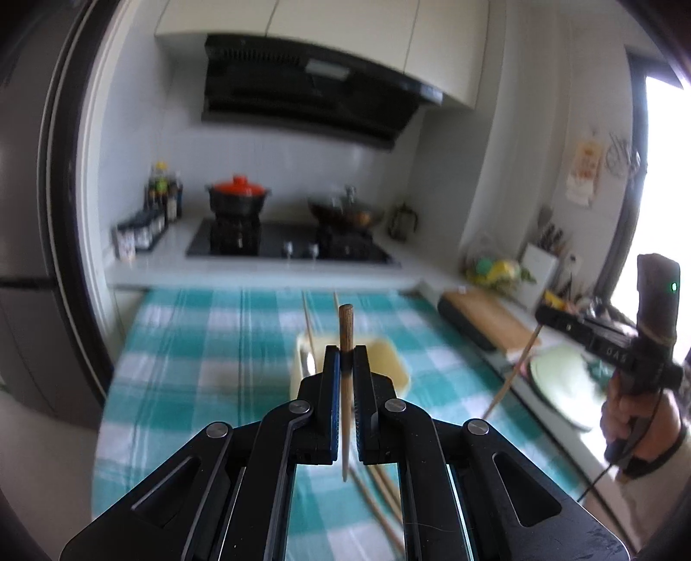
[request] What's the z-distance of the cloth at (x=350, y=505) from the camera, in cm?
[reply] Depth: 28.0 cm.
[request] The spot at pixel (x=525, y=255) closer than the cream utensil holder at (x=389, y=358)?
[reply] No
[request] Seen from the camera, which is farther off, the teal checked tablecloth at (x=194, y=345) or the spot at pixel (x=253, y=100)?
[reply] The spot at pixel (x=253, y=100).
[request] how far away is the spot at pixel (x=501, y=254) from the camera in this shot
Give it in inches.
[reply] 36.6 in.
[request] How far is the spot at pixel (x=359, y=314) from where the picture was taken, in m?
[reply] I'd say 0.738 m.
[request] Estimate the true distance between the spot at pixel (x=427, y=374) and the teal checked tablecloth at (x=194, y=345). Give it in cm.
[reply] Roughly 51.3 cm.
